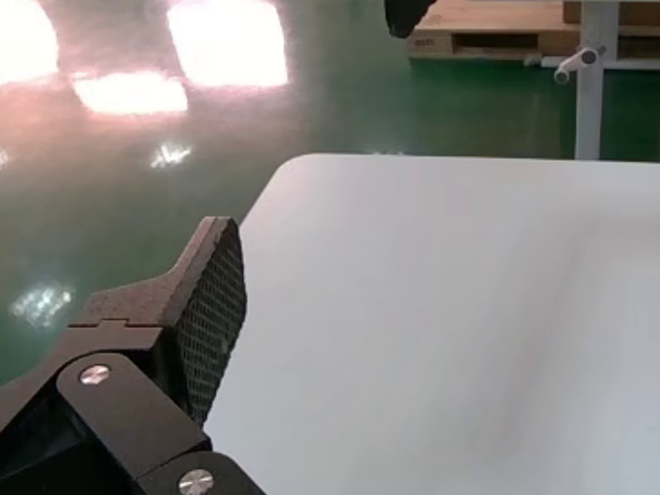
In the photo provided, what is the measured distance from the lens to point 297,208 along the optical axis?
3.045ft

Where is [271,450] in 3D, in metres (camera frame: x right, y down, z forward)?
(-0.044, 0.162, 0.658)

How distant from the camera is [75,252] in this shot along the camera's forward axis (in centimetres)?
212.4

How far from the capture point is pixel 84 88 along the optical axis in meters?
2.86

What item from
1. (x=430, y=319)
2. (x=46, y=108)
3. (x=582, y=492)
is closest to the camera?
(x=582, y=492)

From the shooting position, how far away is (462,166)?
3.221 ft

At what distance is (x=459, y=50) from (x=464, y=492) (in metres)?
2.31

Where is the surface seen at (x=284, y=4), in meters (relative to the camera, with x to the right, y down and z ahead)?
(-0.188, -1.042, 3.381)

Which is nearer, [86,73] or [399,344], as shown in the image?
[399,344]

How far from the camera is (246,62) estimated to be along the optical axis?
116.01 inches

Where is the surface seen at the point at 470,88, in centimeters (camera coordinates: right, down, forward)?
(47.5, -53.8, 261.5)

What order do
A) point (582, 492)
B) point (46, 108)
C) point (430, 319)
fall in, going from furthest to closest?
1. point (46, 108)
2. point (430, 319)
3. point (582, 492)

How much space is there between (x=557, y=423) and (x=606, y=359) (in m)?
0.09

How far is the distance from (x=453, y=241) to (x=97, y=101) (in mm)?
2168

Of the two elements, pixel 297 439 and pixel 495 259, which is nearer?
pixel 297 439

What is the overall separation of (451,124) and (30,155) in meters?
1.28

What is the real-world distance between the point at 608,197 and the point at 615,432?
35.4cm

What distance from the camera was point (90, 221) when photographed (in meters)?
2.22

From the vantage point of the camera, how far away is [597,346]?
2.387ft

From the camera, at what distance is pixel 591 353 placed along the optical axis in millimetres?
720

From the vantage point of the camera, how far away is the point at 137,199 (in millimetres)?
2291

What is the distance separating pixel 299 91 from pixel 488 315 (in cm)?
205.6

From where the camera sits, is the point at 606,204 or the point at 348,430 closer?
the point at 348,430
